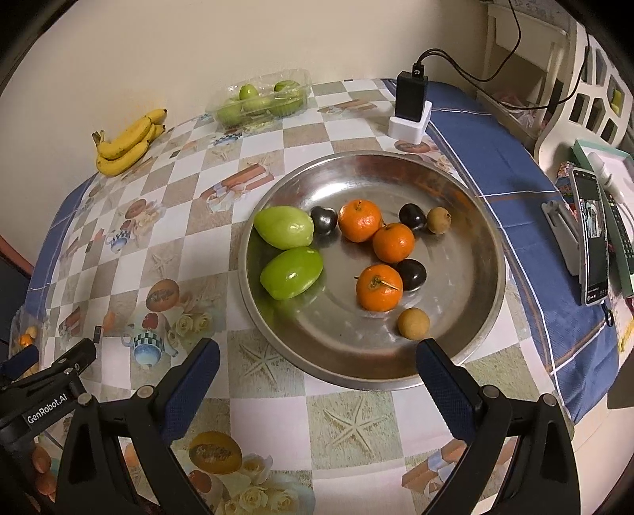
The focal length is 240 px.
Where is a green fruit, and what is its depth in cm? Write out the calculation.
Location: (296, 269)
Opposite edges: (266, 290), (319, 254)
Size in pixels = sqrt((319 - 266)^2 + (290 - 254)^2) = 64 px
Physical size ≈ 5.2 cm
Depth = focal length * physical size / size in pixels = 240 * 5.2 / 64 = 19.5 cm
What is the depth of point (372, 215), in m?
0.199
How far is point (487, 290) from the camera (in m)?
0.164
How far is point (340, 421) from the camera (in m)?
0.156
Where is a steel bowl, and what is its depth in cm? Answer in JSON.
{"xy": [342, 344], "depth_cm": 18.6}
